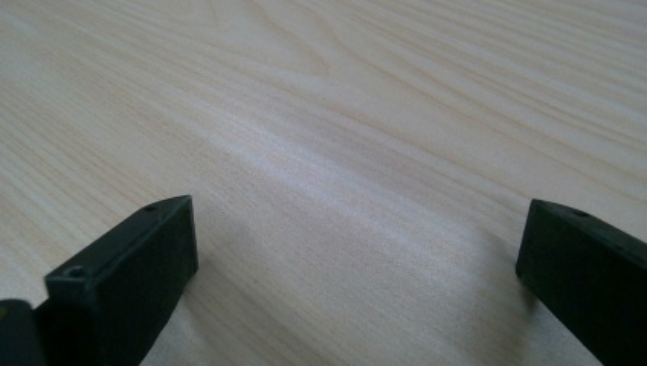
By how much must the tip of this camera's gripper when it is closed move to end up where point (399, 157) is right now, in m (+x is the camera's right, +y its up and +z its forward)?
(0.017, 0.015, 0.002)

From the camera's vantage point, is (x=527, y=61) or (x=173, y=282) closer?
(x=173, y=282)

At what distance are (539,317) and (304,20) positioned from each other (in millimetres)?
140

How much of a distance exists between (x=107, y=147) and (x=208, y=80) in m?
0.04

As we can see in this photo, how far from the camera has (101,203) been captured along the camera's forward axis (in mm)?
106

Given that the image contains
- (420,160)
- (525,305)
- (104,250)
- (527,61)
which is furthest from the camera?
(527,61)

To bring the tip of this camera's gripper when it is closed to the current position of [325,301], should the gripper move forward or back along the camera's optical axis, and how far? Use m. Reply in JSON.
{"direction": "back", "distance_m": 0.020}

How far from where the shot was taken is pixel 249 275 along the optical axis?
9.6 cm

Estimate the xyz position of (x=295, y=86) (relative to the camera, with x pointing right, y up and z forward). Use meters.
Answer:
(-0.011, 0.037, 0.128)

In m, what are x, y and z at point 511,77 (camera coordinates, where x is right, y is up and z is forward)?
(0.075, 0.042, 0.131)

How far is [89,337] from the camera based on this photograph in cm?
5.1

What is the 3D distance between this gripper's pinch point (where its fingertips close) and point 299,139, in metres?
0.03

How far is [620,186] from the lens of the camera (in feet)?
0.36

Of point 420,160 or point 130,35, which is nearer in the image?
point 420,160

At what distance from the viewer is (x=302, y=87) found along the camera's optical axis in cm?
12.8

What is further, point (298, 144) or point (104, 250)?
point (298, 144)

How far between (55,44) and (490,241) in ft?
0.60

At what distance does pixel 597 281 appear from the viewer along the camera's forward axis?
2.47 inches

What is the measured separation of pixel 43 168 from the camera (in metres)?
0.11

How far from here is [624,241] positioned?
0.06m

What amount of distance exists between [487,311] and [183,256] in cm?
8.1

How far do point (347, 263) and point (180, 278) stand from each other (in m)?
0.04

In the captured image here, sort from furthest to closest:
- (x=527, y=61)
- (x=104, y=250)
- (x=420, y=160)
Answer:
(x=527, y=61) > (x=420, y=160) > (x=104, y=250)

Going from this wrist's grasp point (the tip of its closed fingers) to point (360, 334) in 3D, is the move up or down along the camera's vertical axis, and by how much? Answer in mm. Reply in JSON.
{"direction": "down", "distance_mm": 34}

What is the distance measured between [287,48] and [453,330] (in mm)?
119

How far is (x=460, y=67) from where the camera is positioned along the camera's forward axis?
5.25 inches

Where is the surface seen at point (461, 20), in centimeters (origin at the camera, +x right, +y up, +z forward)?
(6.1, 7.2, 14.6)
